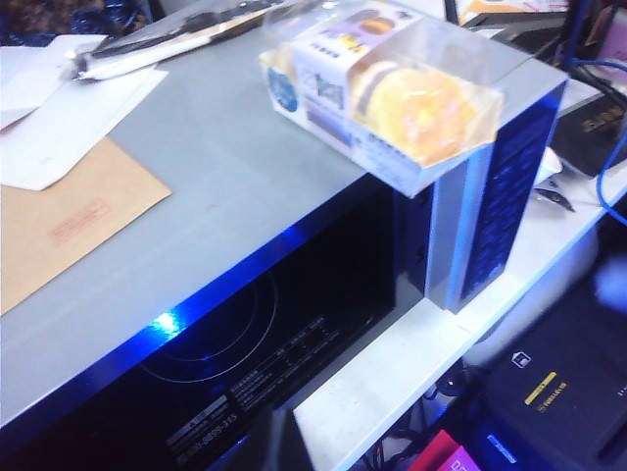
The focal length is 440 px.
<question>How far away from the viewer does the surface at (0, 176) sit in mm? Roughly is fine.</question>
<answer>Along the camera's viewing axis, the surface at (0, 176) is 299 millimetres out.</answer>
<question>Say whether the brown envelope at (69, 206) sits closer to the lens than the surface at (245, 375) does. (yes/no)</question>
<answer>yes</answer>
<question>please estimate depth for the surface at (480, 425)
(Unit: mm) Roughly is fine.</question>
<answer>The estimated depth of the surface at (480, 425) from the camera is 724 millimetres.</answer>
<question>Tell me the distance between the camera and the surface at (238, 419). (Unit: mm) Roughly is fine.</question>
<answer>From where the picture was taken, the surface at (238, 419) is about 401 millimetres away.</answer>
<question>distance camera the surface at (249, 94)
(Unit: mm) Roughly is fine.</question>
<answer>The surface at (249, 94) lies at roughly 322 millimetres from the camera.</answer>
